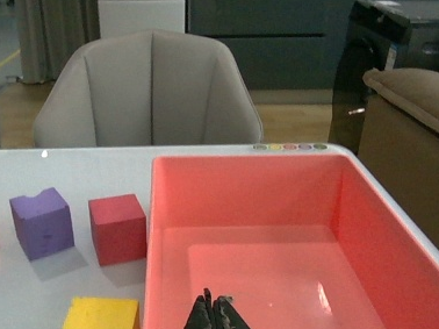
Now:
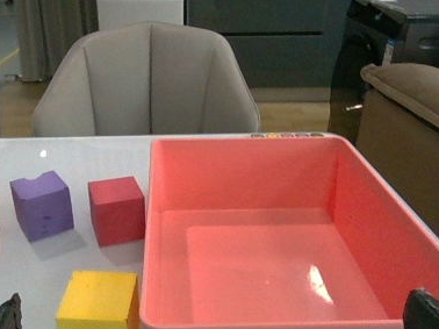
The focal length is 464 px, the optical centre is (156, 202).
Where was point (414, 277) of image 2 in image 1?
[421, 302]
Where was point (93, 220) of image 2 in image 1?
[94, 239]
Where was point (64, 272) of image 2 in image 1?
[64, 294]
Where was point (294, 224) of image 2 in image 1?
[298, 243]
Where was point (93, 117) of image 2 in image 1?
[94, 128]
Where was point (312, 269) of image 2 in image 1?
[317, 290]
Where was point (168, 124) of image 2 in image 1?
[170, 134]
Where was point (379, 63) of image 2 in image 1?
[381, 68]
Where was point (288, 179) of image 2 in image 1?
[292, 196]
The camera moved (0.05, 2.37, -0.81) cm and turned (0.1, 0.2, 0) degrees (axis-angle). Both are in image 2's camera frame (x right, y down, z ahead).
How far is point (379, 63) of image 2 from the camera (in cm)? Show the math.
Match in image 1: (381, 68)
Lens distortion: small
Corrected for the turn = (381, 68) rotated by (-0.1, -0.2, 0) degrees = (379, 69)
Parallax in y = 69 − 63 = 6 px, too small to triangulate
Depth ≈ 183.2 cm
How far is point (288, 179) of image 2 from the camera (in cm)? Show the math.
Match in image 1: (292, 196)
Lens distortion: small
Corrected for the turn = (292, 196) rotated by (-0.1, -0.2, 0) degrees = (290, 197)
Parallax in y = 197 − 179 = 18 px
Pixels from centre = 197 − 202 = -5 px
Depth = (focal length × move down − pixels from centre × move ahead) ÷ parallax = (464 × 2.37 − (-5) × (-0.81)) ÷ 18 = (1099.68 − 4.05) ÷ 18 = 1095.63 ÷ 18 = 60.9 cm
